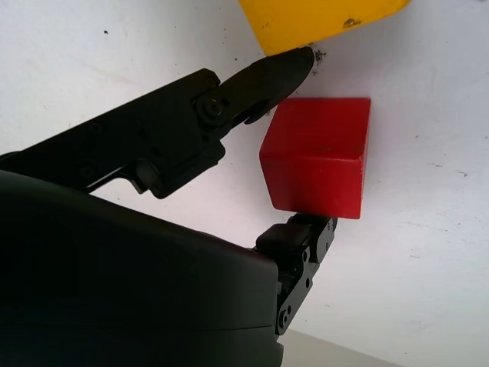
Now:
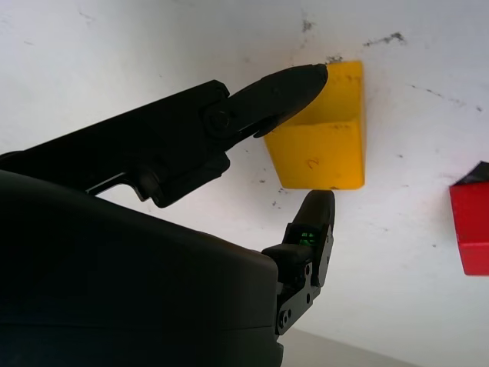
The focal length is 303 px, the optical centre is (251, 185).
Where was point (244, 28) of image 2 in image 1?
out of view
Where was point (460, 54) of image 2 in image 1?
out of view
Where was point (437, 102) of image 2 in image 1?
out of view
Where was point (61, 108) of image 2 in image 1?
[23, 47]
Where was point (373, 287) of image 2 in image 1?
[448, 282]
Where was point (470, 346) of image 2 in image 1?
out of view
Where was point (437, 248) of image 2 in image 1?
out of view
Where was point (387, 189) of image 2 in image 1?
[459, 88]
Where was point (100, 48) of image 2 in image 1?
out of view
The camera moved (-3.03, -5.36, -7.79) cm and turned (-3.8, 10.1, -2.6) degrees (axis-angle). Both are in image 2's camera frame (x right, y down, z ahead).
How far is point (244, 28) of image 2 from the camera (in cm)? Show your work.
Match in image 1: out of view, so can't triangulate
Depth by eye ≈ 15.8 cm
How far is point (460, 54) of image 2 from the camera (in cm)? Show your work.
Match in image 1: out of view, so can't triangulate
Depth by eye ≈ 14.1 cm
